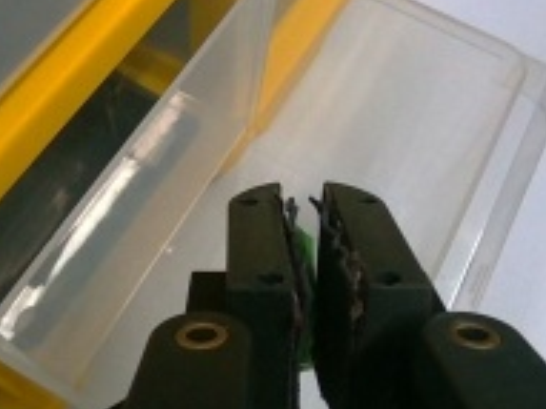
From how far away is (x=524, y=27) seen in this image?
0.967ft

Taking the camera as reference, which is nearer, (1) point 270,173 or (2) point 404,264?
(2) point 404,264

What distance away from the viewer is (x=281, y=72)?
0.192 meters

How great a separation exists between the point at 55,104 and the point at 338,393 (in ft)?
0.242

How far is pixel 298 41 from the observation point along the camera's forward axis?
0.177 metres

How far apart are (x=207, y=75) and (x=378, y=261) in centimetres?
8.5

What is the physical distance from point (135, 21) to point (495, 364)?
96mm

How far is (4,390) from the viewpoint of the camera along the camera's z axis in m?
0.168

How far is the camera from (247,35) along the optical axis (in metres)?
0.165

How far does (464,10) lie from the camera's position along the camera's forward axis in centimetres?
29.6

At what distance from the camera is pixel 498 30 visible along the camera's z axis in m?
0.292

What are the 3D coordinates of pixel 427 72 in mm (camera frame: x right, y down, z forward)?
(40, -34, 164)

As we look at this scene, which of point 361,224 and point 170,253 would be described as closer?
point 361,224

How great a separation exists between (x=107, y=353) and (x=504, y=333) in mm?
161

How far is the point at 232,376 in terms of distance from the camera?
0.065 meters

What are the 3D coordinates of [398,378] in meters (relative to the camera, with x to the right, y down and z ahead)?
(0.016, 0.022, 0.080)

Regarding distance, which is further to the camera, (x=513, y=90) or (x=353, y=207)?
(x=513, y=90)

